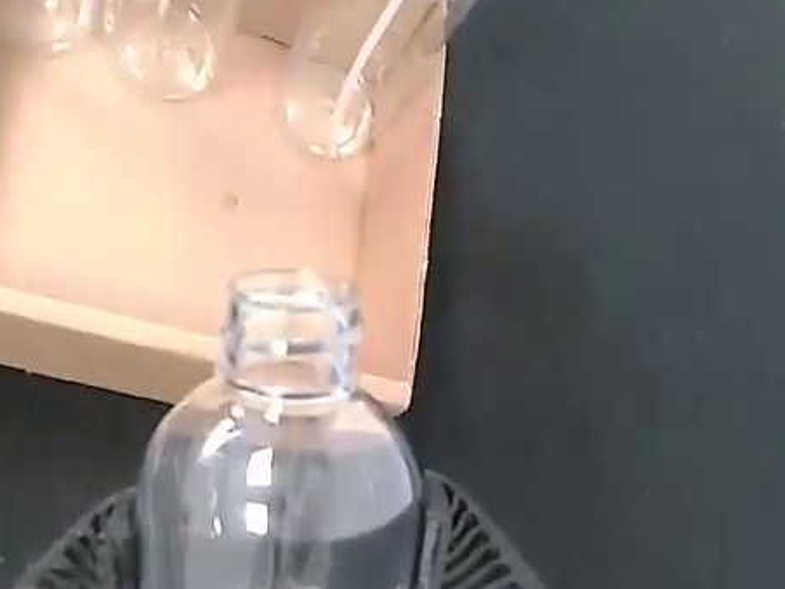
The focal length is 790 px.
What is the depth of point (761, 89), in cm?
35.8
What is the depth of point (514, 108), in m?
0.309
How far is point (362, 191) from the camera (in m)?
0.278
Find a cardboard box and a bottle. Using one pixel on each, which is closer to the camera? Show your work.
Cardboard box: pixel (11, 209), depth ≈ 23.8 cm
Bottle: pixel (169, 30), depth ≈ 26.5 cm
Compare the depths: 23.8 < 26.5
Closer to the camera: cardboard box
